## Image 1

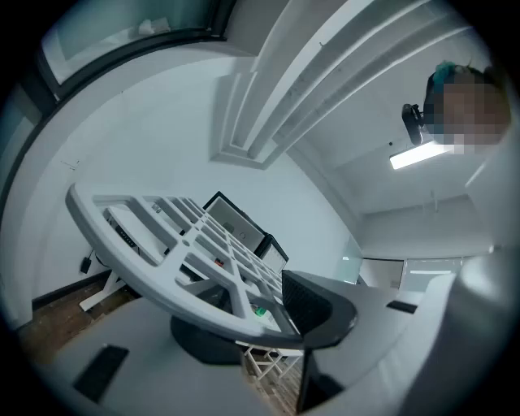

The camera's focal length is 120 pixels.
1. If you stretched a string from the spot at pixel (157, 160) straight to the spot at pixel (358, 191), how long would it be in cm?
320
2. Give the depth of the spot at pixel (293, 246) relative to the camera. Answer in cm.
142
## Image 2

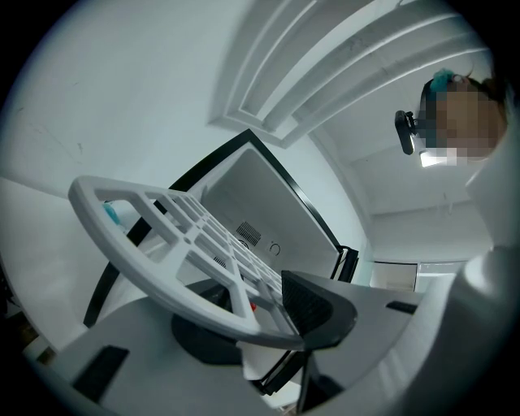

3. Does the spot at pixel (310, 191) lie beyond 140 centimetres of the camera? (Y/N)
N
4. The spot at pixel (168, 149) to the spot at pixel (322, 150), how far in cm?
181
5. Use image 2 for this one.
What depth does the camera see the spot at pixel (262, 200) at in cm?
31
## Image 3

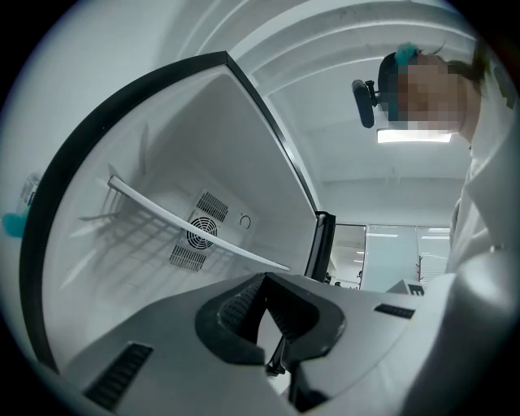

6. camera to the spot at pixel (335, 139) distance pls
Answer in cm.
186
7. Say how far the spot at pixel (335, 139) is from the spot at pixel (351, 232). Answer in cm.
197
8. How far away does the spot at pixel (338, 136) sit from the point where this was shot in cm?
177
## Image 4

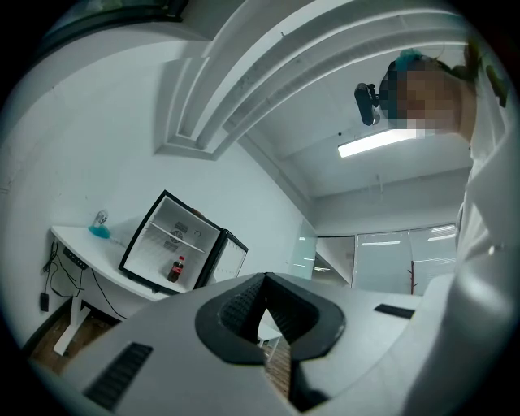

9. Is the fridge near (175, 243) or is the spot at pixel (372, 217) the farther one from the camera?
spot at pixel (372, 217)
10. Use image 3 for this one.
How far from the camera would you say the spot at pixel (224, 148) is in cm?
19
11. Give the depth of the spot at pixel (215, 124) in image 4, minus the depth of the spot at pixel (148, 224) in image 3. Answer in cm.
76
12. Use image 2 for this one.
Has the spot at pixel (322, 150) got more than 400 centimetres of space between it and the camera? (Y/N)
N
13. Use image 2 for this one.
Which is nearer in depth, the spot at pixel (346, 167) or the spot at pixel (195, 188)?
spot at pixel (195, 188)
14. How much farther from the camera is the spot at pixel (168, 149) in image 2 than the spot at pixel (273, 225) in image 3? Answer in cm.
15
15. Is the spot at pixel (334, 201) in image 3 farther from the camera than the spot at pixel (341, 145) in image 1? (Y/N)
Y
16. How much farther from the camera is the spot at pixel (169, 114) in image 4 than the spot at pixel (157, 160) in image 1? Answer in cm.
10
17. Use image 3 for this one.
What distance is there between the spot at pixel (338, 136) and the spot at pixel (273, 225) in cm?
233
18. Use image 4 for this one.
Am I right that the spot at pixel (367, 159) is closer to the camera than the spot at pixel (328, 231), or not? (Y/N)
Y
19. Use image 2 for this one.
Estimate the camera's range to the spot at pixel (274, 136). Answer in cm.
101
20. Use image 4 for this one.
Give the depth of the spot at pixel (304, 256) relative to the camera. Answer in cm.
232
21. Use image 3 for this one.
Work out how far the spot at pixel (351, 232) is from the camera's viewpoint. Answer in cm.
236
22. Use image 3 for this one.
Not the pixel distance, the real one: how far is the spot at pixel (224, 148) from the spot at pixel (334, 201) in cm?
311
